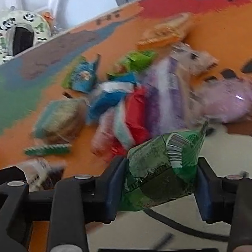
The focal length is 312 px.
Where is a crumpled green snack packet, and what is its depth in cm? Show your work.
Pixel: (162, 175)
Edge pixels: (151, 139), (171, 200)
Apparent size = √((171 − 151)² + (200 − 139)²) = 64 px
Real size ≈ 2.7 cm
Distance from the camera = focal length × real size ÷ apparent size = 312 × 2.7 ÷ 64 = 13.2 cm
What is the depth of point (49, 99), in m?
0.389
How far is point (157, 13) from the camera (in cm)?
50.1
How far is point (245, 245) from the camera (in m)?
0.060
